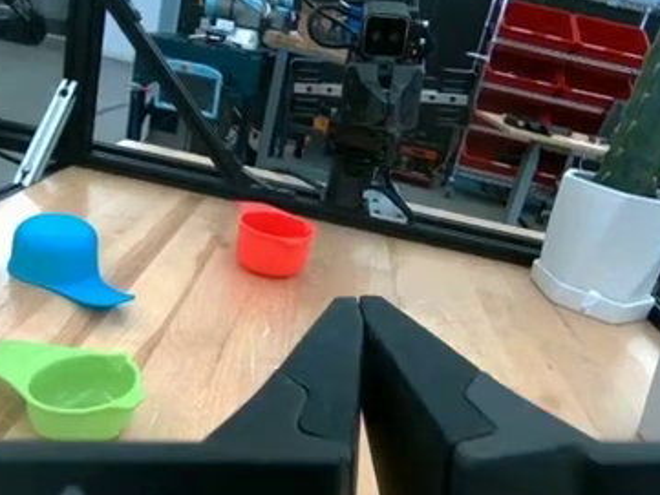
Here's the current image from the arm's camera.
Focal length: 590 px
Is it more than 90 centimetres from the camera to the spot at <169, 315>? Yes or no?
No

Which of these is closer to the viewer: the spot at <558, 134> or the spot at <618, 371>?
The spot at <618, 371>, I think.

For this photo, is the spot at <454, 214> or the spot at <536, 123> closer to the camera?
Going with the spot at <454, 214>.

